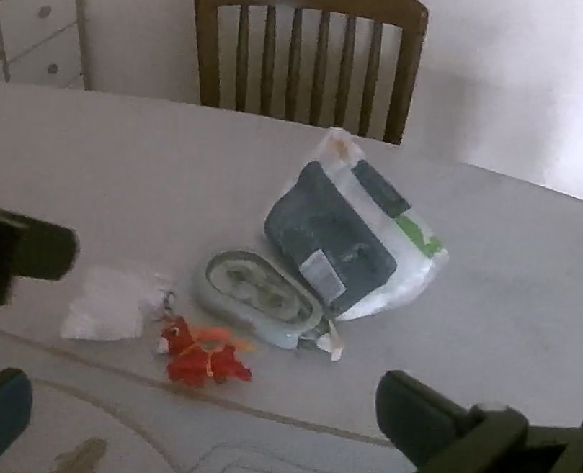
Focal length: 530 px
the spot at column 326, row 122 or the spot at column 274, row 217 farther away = spot at column 326, row 122
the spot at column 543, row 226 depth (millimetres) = 393
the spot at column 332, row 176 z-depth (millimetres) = 308
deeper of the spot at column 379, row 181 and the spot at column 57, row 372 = spot at column 379, row 181
